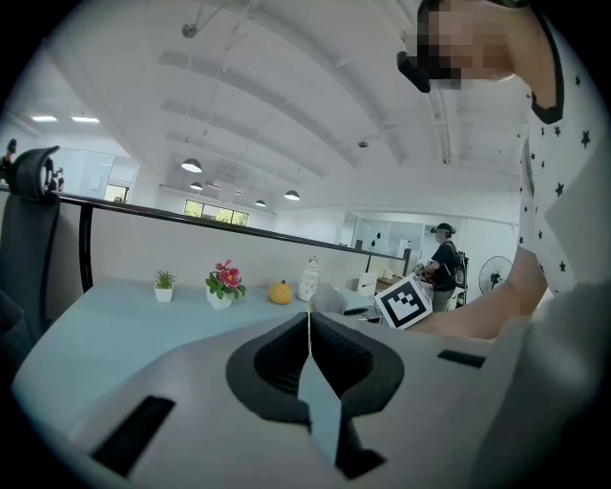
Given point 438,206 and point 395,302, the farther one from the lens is point 438,206.
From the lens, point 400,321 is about 17 cm away.
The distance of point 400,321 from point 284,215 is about 589 cm.
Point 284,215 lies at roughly 584 cm from the camera.
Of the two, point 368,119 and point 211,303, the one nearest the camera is point 211,303.
